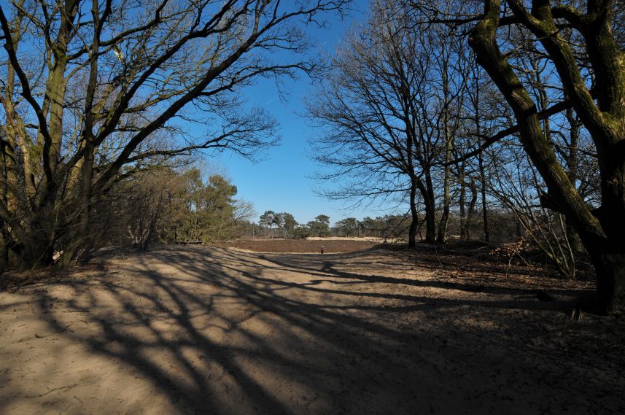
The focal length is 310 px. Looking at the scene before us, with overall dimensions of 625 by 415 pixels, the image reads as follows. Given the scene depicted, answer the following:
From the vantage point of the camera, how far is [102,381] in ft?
9.80

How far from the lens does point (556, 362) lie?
2.90 m

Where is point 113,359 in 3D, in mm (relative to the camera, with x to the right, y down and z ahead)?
(-2168, 1660, 3389)

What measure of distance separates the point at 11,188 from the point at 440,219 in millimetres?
14204

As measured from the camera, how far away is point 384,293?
17.4 ft

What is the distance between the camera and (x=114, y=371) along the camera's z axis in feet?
10.4

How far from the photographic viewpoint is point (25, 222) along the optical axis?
5.98 metres

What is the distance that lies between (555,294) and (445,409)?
2.84 m

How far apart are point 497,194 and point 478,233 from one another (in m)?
13.2

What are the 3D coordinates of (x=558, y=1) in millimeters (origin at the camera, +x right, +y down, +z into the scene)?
(4693, -3941, 5941)

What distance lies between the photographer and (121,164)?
23.1 ft

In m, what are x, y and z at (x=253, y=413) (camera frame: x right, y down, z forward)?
(-0.49, 1.71, 2.58)

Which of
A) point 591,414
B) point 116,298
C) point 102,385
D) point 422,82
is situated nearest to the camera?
point 591,414

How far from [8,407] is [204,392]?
1537 millimetres

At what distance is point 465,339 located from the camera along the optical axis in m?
3.48

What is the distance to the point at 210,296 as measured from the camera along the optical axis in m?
5.55

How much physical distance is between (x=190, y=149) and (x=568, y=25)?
9.09m

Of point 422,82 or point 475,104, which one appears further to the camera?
point 422,82

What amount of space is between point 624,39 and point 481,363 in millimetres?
8649

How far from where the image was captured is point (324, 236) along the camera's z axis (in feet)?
207

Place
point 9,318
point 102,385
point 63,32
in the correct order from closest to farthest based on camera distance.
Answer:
point 102,385 → point 9,318 → point 63,32

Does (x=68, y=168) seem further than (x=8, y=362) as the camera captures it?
Yes

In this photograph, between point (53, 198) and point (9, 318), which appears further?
point (53, 198)
